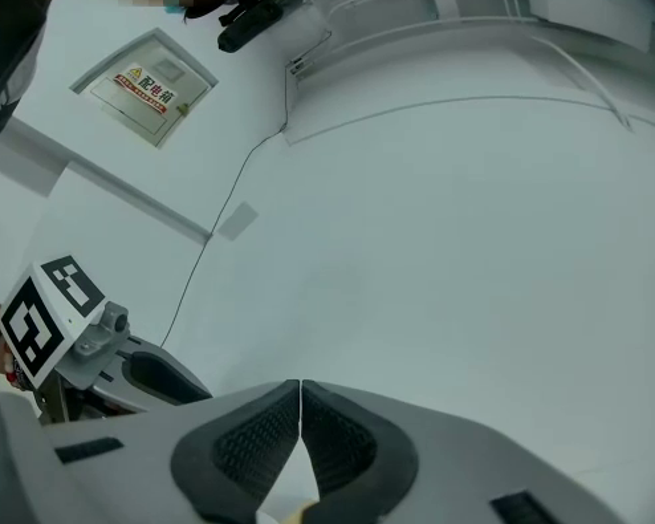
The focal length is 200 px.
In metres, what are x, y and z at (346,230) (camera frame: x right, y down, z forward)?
(0.062, -0.101, 0.639)

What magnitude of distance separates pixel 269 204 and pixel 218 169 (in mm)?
311

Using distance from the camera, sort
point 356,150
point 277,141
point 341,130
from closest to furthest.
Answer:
1. point 356,150
2. point 341,130
3. point 277,141

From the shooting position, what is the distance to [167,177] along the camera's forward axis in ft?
2.08

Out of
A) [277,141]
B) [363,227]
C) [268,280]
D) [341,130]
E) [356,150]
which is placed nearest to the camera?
[363,227]

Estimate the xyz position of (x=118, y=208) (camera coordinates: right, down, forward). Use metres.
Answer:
(-0.772, -0.223, 0.510)

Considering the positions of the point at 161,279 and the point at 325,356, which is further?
the point at 161,279

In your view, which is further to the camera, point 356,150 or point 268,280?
point 356,150

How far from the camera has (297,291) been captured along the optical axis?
2.049 ft

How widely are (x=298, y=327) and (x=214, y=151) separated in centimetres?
88.9

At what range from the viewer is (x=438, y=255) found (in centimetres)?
48.1

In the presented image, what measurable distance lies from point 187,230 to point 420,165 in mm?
956

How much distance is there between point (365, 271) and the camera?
553mm

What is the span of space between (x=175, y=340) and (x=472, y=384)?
3.461 ft

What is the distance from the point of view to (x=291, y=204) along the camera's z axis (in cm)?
82.3

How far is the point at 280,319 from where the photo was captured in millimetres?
609

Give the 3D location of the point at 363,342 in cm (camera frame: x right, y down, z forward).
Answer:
(9.3, 19.9, 47.2)

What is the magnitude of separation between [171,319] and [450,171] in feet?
3.85

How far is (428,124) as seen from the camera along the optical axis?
67.4cm

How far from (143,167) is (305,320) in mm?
833

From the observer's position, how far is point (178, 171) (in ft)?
2.20

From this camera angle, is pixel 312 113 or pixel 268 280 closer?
pixel 268 280

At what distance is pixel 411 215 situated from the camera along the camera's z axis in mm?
558
